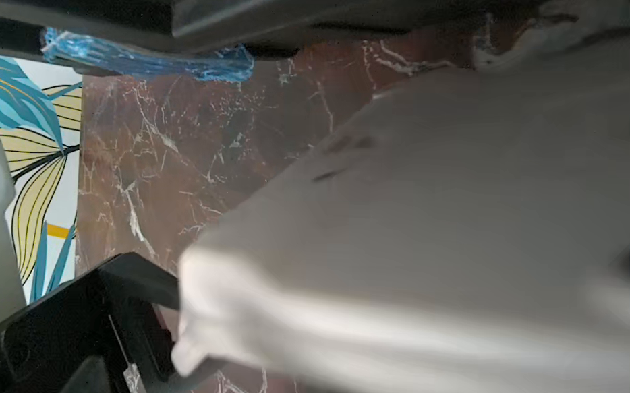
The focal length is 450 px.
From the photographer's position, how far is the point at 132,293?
194 millimetres

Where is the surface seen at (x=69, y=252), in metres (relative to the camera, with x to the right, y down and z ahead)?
(-0.393, 0.087, 0.680)

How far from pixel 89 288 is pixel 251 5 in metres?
0.158

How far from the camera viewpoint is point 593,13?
155 mm

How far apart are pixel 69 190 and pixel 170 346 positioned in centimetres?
54.7

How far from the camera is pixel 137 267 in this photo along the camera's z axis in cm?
20.1

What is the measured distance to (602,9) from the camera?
0.503ft

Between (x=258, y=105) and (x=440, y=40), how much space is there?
12.1 cm

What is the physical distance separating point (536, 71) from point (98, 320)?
195 mm

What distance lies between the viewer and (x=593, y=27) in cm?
15.6

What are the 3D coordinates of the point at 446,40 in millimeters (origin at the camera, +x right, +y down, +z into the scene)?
(49, -58, 189)

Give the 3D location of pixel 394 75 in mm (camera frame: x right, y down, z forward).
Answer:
(33, -51, 207)

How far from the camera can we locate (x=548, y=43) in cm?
16.5

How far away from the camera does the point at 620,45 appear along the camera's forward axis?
0.151 metres

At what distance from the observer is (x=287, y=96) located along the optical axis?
0.848 ft

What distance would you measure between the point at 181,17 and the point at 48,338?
0.461 feet

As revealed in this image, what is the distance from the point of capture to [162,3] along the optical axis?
109 mm
